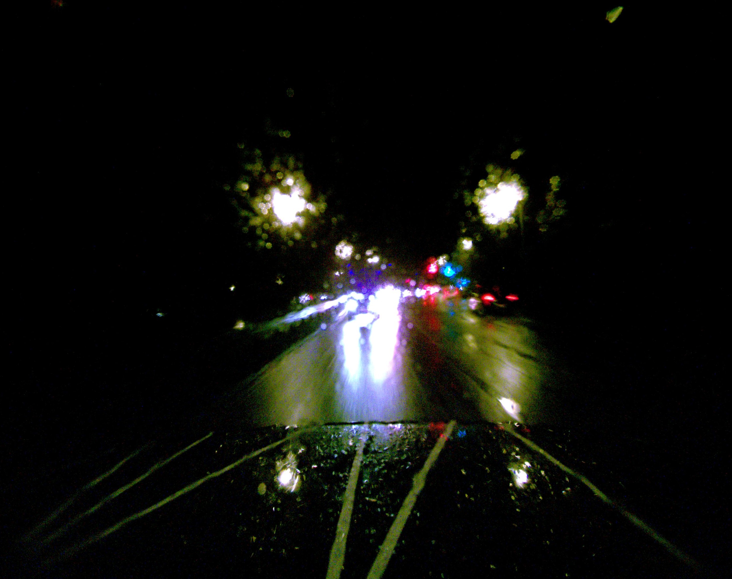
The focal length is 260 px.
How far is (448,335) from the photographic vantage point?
29.5ft

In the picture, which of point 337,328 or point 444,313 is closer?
point 337,328

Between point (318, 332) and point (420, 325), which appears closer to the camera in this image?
point (318, 332)

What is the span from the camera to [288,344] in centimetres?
732

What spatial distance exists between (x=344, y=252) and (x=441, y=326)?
121ft

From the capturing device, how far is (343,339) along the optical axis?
8697mm

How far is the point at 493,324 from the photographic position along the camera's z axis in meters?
10.9

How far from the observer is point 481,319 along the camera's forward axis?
12795 mm

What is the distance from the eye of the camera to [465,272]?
2188 inches

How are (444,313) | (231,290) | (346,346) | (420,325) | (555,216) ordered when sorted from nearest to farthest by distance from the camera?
(346,346) → (231,290) → (420,325) → (444,313) → (555,216)

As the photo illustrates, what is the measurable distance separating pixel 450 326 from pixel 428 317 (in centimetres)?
378

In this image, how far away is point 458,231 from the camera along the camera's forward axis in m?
39.5

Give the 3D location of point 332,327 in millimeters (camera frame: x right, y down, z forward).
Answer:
(-1542, 1531, 11356)

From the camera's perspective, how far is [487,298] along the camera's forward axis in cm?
1354

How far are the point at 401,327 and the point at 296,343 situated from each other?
5097 mm

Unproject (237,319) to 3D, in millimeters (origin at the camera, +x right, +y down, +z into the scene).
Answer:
(-5175, 1084, 10281)

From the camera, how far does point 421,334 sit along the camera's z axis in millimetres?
9268

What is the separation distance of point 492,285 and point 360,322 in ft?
100

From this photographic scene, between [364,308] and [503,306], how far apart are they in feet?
23.1

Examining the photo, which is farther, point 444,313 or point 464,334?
point 444,313

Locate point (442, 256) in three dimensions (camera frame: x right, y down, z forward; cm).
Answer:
(1655, -786, 5705)

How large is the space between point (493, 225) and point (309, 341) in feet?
105

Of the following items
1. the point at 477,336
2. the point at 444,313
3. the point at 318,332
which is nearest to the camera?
the point at 477,336
